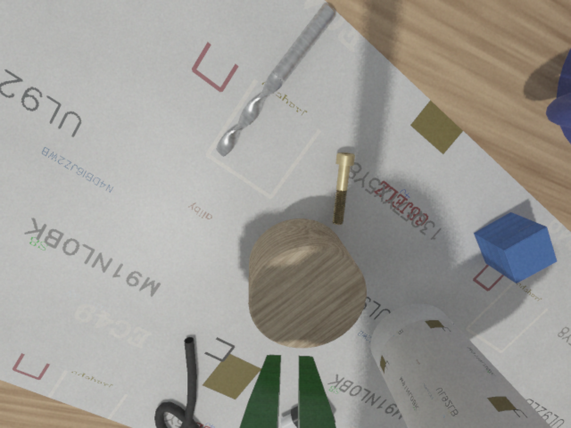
Question: How far does pixel (x=314, y=251) lie from the point of view of this shot? I need it in mm. Roughly is fine.
Answer: 133

Question: Answer this for the image: the cylinder at (x=303, y=284) closer to the camera than the block at (x=516, y=246)?
Answer: yes

Question: If I'm looking through this camera, how far away is the bolt at (x=342, y=185)? I need it in mm. Roughly is fine.
Answer: 157

Question: Measured from the camera, is pixel (x=327, y=392) farther than pixel (x=153, y=321)?
Answer: yes

Question: Depth ordering question: pixel (x=144, y=130) in front of pixel (x=127, y=281) relative to the camera?
Answer: yes

Question: Estimate depth: pixel (x=22, y=120). I need it in mm. Roughly is fine.
Answer: 139

